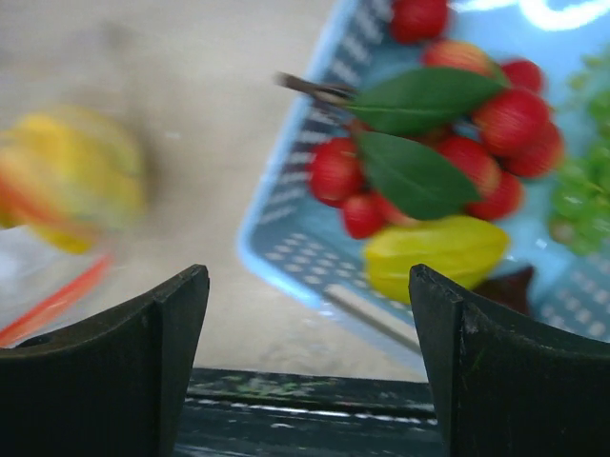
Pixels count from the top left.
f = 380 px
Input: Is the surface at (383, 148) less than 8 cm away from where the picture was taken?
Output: no
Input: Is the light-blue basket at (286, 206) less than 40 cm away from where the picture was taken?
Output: yes
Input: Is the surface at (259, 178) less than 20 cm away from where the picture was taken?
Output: no
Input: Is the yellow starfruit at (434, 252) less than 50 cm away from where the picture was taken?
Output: yes
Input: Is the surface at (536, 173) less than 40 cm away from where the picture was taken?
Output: yes
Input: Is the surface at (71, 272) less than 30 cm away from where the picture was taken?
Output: no
